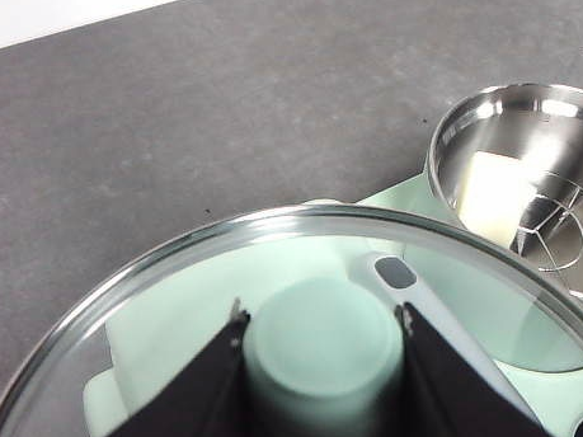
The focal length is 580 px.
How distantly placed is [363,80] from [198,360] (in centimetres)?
50.7

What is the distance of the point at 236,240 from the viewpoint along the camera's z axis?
7.38 inches

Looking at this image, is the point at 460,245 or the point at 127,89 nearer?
the point at 460,245

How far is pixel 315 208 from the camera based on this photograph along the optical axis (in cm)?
19.2

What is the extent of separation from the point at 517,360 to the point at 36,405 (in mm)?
266

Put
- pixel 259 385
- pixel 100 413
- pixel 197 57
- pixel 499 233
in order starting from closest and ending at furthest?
pixel 259 385, pixel 100 413, pixel 499 233, pixel 197 57

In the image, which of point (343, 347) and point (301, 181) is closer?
point (343, 347)

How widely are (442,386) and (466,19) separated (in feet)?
2.06

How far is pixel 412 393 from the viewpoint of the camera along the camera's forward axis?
0.331 ft

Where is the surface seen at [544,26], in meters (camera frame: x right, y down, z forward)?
(0.286, -0.218, 0.631)

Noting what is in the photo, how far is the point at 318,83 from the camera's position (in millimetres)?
568

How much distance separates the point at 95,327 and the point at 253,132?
1.222 ft

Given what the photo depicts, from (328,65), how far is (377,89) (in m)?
0.06

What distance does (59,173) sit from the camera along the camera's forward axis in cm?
49.7

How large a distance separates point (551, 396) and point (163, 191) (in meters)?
0.33

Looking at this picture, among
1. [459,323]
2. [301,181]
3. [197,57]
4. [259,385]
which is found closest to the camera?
[259,385]

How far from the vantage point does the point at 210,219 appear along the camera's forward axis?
0.47 m

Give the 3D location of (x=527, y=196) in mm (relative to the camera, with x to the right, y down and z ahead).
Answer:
(150, -14, 359)

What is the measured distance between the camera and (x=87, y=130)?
527 mm

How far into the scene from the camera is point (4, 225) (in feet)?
1.53

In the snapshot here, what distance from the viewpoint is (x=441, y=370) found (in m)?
0.09

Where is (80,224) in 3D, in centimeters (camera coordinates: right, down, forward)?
(-16.5, 0.4, 46.6)
